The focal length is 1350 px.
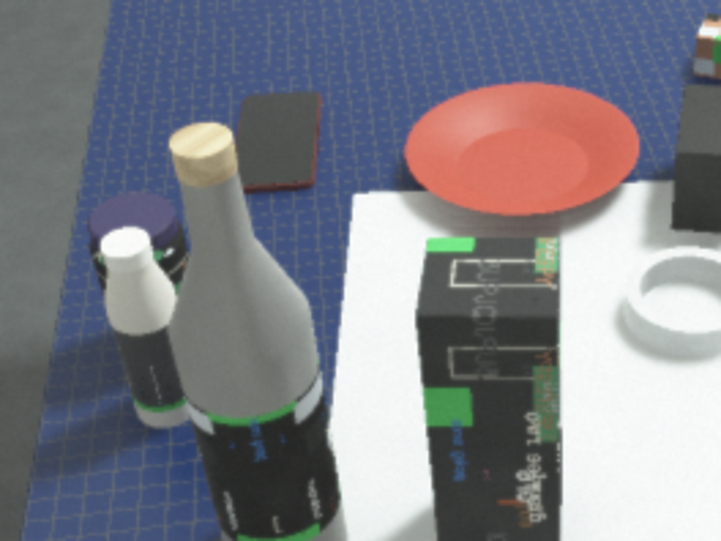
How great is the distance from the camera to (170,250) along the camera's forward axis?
0.942 m

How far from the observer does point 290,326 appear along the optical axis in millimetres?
712

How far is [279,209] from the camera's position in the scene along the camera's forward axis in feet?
3.708

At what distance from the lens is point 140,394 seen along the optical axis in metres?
0.927

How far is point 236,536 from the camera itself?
2.618ft

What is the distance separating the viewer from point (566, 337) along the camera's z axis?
0.971 metres

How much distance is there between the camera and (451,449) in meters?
0.748

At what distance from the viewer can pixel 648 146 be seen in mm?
1151

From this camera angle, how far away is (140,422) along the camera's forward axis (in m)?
0.949
